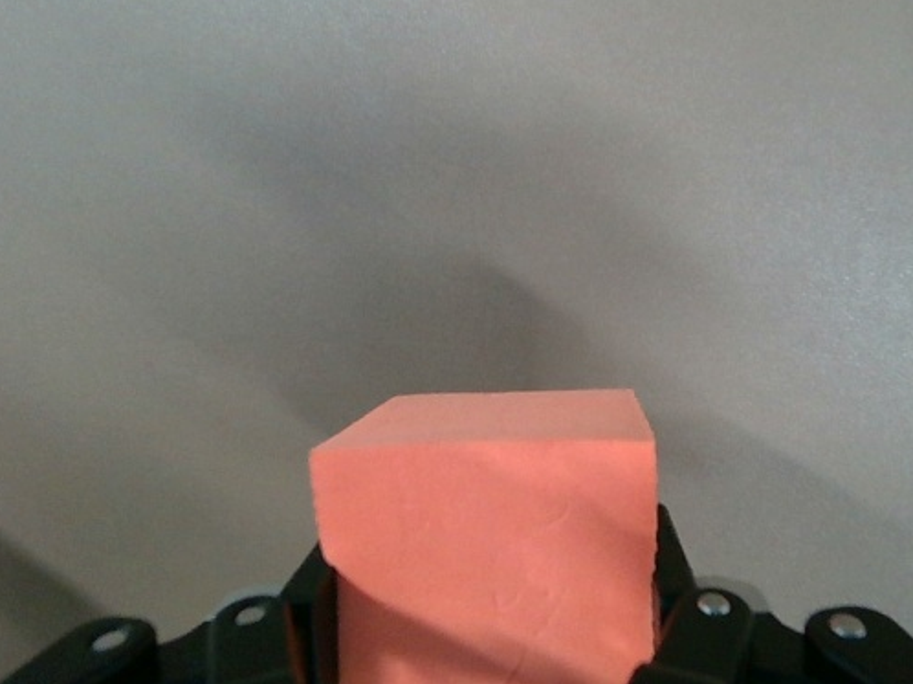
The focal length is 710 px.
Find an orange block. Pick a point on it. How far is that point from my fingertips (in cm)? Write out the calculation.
Where the fingertips would meet: pixel (504, 534), depth ~ 16.4 cm
Orange block: pixel (486, 521), depth ~ 12.1 cm
Ahead = object depth - fingertip depth = 12.1 - 16.4 = -4.3 cm
Right of the fingertips ~ 0.0 cm
Down from the fingertips ~ -1.8 cm
Total distance = sqrt(ahead**2 + right**2 + down**2) = sqrt((-4.3)**2 + 0.0**2 + (-1.8)**2) = 4.7 cm
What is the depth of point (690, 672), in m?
0.09
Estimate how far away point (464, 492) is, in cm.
12.1
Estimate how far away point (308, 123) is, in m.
0.25
